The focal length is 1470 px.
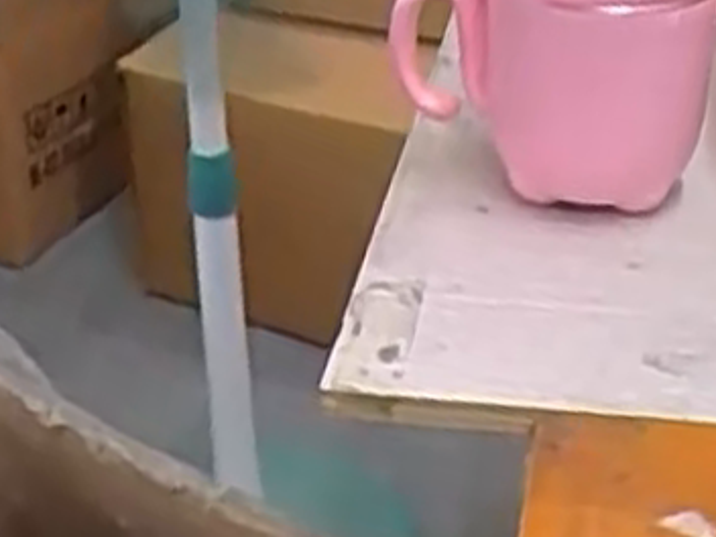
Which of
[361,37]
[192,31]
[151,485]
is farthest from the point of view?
[361,37]

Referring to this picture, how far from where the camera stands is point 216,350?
1.331 m

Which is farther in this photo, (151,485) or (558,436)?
(151,485)

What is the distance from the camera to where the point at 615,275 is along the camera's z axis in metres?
0.482

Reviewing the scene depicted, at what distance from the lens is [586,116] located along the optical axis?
501 millimetres

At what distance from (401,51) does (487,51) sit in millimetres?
31

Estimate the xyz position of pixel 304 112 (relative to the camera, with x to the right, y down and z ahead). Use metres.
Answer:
(-0.061, -0.178, 1.693)

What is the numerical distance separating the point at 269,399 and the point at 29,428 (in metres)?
0.793

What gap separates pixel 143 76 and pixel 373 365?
4.299ft

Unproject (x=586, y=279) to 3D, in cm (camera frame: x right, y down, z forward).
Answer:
(7.6, 0.4, 48.2)

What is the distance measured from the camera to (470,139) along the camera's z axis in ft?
1.802

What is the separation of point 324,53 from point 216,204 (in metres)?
0.481

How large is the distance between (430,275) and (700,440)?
0.114 m

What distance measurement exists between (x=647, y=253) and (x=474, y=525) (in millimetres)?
1079

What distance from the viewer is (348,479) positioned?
160.9cm

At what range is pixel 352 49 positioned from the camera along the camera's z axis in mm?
1625

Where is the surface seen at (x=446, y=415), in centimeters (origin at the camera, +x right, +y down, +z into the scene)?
(2.6, 4.3, 43.2)

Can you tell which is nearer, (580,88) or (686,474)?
(686,474)

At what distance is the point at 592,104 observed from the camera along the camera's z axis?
496 millimetres

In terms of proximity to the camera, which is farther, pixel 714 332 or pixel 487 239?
pixel 487 239

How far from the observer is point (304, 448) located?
5.364ft

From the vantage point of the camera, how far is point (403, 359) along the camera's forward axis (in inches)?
17.47

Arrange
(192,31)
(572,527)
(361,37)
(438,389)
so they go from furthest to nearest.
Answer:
(361,37), (192,31), (438,389), (572,527)
